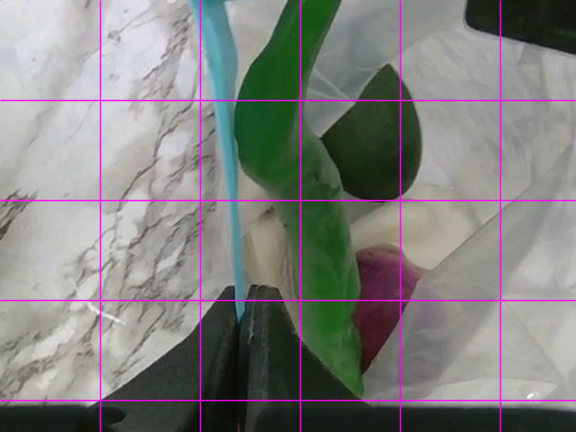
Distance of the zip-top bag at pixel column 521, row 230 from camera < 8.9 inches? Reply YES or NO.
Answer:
NO
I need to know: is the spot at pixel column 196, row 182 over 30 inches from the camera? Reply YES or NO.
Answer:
NO
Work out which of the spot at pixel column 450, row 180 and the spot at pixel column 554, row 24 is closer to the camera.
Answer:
spot at pixel column 554, row 24
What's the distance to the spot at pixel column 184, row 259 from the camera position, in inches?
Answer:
13.6
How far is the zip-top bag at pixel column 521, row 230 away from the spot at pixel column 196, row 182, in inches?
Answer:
7.9
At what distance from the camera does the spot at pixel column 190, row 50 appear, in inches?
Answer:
14.3
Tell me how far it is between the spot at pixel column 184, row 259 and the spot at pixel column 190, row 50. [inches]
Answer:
4.9
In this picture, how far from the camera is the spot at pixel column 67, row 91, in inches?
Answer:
13.7
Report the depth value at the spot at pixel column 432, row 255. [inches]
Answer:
13.7
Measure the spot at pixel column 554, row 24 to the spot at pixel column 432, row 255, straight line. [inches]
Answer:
10.3
